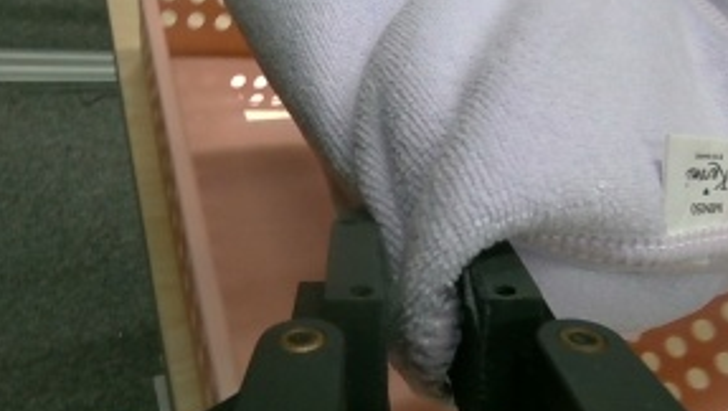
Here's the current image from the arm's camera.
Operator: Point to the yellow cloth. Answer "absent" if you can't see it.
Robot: absent
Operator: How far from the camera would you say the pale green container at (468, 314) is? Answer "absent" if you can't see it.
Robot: absent
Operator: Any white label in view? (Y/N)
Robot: Y
